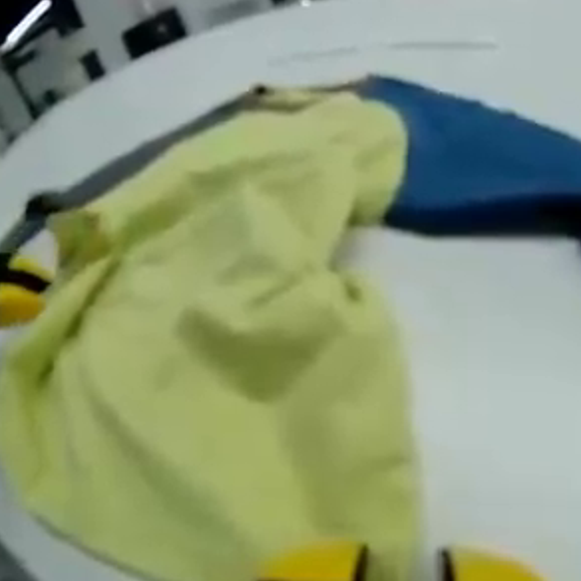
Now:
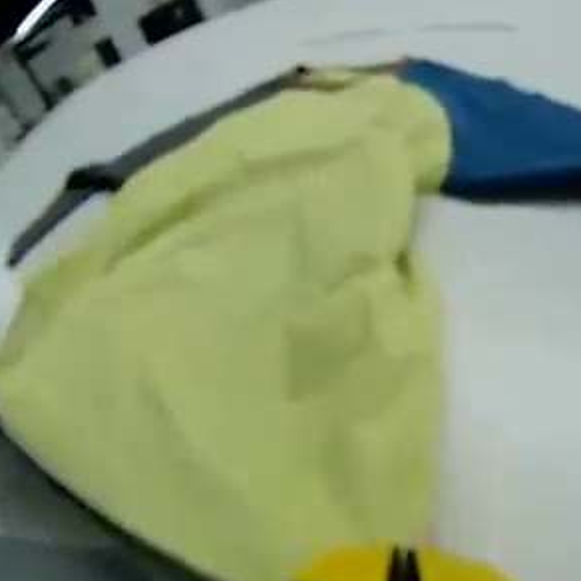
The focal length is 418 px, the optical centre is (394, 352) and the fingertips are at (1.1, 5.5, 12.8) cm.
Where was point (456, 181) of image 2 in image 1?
[403, 209]
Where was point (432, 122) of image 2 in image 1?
[389, 143]
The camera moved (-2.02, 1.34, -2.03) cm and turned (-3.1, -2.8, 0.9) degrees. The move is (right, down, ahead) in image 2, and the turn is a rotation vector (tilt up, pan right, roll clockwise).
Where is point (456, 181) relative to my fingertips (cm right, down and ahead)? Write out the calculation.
In image 1: (403, 209)
Lens distortion: too large to triangulate
Depth by eye: about 22.0 cm
Right of the camera: about 3.5 cm
Down from the camera: about -9.6 cm
Offset = (right, down, depth) - fingertips = (3.5, -9.6, 22.0) - (1.1, 5.5, 12.8) = (2.4, -15.1, 9.2) cm
Between the fingers? no
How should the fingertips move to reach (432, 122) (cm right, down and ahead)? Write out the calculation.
In image 1: (389, 143)
Lens distortion: too large to triangulate
Depth by eye: about 25.2 cm
Right of the camera: about 2.6 cm
Down from the camera: about -15.6 cm
Offset = (right, down, depth) - fingertips = (2.6, -15.6, 25.2) - (1.1, 5.5, 12.8) = (1.5, -21.1, 12.4) cm
Between the fingers? no
